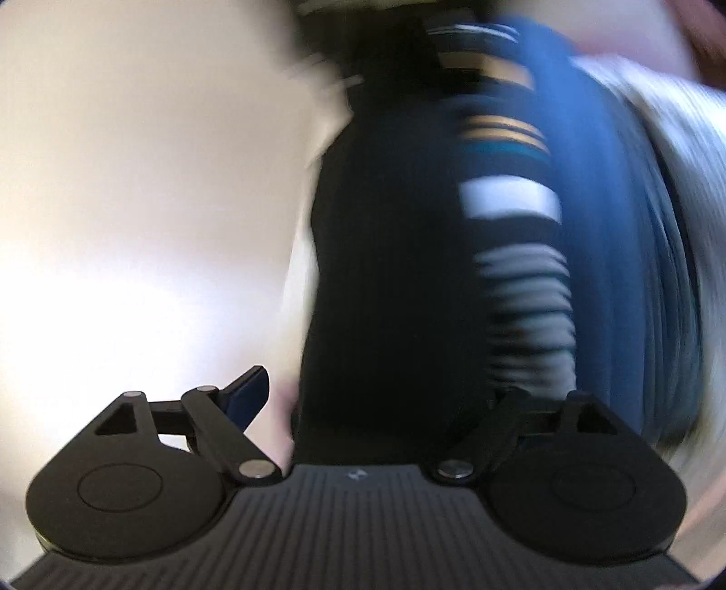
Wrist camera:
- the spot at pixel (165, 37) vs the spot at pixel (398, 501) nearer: the spot at pixel (398, 501)
